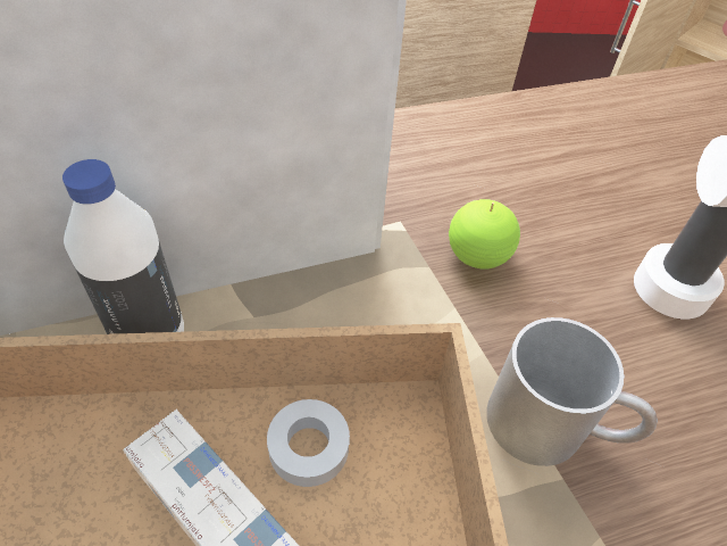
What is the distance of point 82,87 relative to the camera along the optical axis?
1.262 ft

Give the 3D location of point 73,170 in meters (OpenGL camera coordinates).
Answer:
(-0.192, 0.068, -0.398)

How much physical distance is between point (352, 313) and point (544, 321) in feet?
0.591

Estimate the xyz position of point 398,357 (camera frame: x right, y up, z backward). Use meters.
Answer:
(0.028, -0.068, -0.481)

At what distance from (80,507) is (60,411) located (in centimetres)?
8.4

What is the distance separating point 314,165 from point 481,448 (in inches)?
10.08

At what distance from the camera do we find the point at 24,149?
40.3cm

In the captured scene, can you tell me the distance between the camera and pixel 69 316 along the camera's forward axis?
1.755 ft

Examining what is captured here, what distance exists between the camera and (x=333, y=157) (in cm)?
49.8

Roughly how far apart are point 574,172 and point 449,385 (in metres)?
0.358

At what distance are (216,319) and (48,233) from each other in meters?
0.155

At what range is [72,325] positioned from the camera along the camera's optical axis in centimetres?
53.4

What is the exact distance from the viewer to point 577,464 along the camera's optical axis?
47.5 centimetres

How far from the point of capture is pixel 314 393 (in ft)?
1.641

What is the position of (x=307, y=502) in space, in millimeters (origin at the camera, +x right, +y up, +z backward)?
(-41, -168, -443)

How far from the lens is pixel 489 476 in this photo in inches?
15.28

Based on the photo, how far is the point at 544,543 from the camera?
435mm
